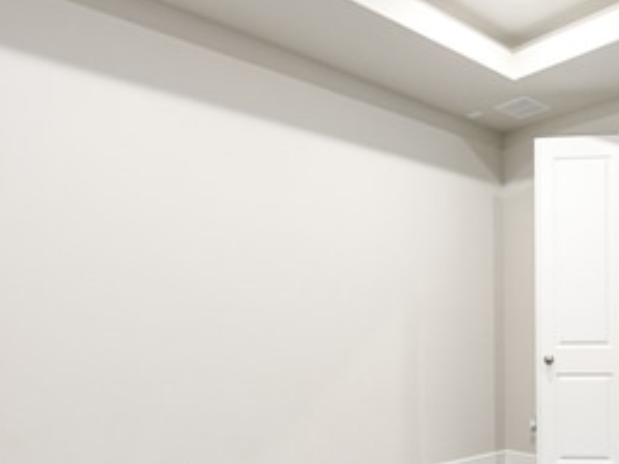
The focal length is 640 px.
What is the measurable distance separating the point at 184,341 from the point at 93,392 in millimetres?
467

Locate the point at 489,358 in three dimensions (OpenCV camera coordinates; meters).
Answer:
(1.34, 0.94, 4.58)

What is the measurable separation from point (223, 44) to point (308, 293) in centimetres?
137

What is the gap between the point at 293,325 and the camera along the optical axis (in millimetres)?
3755

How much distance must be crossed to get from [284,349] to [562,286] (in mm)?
1825

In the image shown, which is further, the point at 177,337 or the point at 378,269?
the point at 378,269

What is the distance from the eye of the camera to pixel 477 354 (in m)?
4.53

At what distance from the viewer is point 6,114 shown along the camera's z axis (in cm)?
317

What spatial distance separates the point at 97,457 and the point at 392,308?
1.88 meters

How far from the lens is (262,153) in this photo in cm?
382

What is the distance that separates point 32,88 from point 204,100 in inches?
29.6

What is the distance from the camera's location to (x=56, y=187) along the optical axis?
323 cm

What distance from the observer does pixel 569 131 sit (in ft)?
14.9

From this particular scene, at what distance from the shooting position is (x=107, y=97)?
3.43 meters

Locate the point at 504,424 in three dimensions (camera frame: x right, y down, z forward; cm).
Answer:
(147, 146, 457)

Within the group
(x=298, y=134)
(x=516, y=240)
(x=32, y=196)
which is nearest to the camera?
(x=32, y=196)

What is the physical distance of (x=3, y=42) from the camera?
3.22m

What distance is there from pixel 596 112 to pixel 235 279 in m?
2.70

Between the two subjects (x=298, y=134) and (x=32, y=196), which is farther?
(x=298, y=134)

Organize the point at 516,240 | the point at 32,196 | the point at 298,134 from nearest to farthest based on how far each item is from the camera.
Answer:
the point at 32,196 < the point at 298,134 < the point at 516,240

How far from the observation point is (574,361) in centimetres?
387

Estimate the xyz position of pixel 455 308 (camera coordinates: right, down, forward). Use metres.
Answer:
(1.05, 0.53, 4.47)

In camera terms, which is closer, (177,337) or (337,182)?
(177,337)
